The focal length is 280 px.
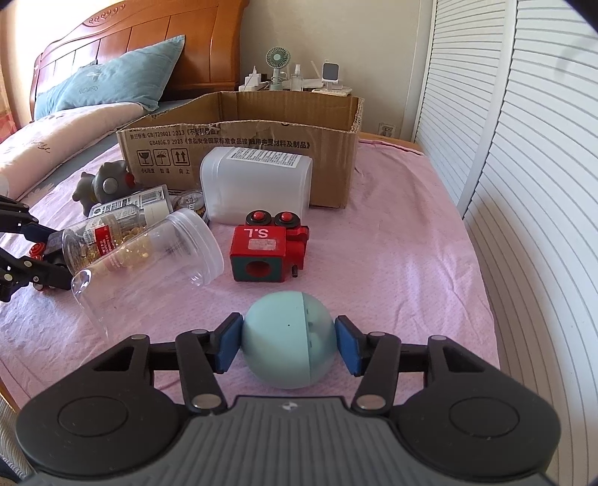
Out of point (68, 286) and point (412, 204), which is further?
point (412, 204)

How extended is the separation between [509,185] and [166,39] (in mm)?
1434

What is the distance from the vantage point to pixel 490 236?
0.448 metres

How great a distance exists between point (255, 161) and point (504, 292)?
46.1 centimetres

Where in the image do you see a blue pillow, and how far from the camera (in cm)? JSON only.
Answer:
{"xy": [112, 82], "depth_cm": 83.1}

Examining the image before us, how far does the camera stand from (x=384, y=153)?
38.2 cm

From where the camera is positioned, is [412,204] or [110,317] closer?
[110,317]

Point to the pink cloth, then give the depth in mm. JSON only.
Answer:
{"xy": [392, 262], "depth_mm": 210}

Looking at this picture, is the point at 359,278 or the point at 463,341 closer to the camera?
the point at 463,341

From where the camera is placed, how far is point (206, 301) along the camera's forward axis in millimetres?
180

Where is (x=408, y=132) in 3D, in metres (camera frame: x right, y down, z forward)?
(0.594, -0.619, 1.197)

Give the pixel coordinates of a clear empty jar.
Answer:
(150, 258)

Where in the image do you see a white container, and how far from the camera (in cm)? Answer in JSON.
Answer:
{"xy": [258, 183], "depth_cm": 20.2}

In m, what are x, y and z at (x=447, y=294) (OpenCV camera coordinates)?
(0.117, 0.028, 0.181)

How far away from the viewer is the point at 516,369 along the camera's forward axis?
295 mm

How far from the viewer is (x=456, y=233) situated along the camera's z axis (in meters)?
0.240

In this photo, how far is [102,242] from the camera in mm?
169

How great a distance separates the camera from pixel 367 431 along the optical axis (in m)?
0.046

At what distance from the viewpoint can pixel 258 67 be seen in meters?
1.104

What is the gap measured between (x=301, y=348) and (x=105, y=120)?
1.000 metres

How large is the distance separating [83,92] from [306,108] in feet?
3.852

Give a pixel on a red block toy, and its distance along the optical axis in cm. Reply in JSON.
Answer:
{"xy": [267, 249], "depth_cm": 18.0}
